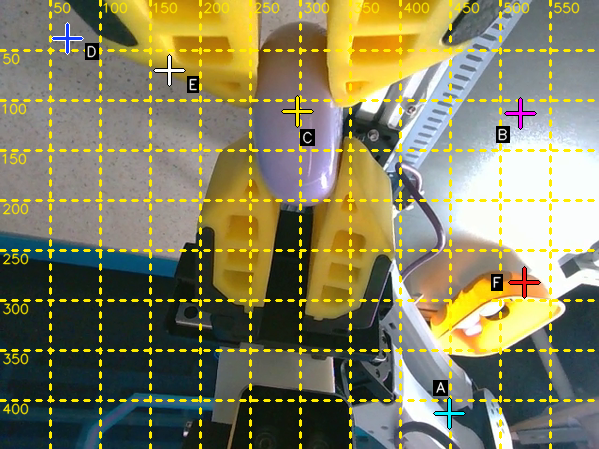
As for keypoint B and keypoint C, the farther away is keypoint B.
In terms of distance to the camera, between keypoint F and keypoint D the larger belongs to keypoint F.
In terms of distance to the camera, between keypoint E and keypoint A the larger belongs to keypoint A.
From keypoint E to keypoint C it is 0.027 m.
